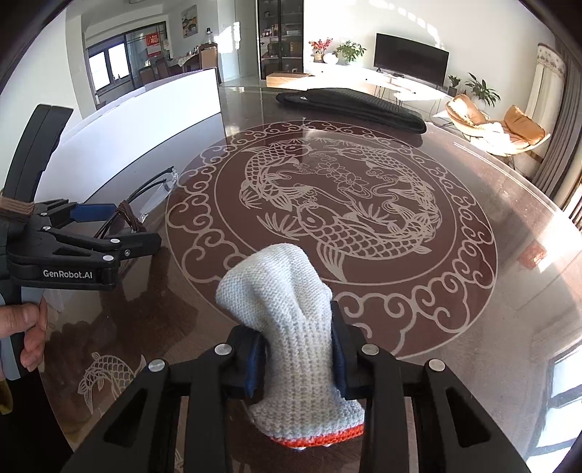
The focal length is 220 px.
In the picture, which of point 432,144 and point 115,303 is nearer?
point 115,303

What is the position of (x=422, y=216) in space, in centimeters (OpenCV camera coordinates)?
(12.0, -3.1, 18.4)

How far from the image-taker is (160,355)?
111 millimetres

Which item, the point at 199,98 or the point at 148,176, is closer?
the point at 148,176

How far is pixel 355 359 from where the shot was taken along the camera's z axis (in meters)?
0.075

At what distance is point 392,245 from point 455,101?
6.442 feet

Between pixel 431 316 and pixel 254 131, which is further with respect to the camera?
pixel 254 131

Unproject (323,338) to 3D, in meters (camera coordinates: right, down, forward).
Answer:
(0.012, 0.037, 0.089)

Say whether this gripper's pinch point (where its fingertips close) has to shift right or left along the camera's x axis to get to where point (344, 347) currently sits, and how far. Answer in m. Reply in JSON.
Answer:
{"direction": "right", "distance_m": 0.019}

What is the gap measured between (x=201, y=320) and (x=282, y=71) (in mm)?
3523

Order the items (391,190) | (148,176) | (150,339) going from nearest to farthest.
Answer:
(150,339) < (391,190) < (148,176)

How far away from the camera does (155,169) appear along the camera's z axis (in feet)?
0.810

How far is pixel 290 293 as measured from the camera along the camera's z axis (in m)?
0.098

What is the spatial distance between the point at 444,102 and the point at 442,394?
2.822m

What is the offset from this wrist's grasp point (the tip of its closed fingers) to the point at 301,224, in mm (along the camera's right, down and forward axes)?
(4, -57, 48)

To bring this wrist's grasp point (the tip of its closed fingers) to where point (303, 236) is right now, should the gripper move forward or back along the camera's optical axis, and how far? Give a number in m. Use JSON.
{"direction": "forward", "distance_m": 0.040}

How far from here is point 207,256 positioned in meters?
0.158

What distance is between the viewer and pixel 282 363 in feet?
0.276

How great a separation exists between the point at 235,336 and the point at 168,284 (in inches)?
3.39

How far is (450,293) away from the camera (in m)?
0.136

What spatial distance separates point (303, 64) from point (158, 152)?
10.207 feet

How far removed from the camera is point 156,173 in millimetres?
240

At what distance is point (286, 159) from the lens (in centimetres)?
24.0

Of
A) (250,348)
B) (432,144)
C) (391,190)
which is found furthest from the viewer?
(432,144)

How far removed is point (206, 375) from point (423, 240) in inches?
7.08

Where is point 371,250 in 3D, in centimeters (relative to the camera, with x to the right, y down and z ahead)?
(5.7, 0.0, 16.0)

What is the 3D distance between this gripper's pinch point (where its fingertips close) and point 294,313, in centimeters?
3.8
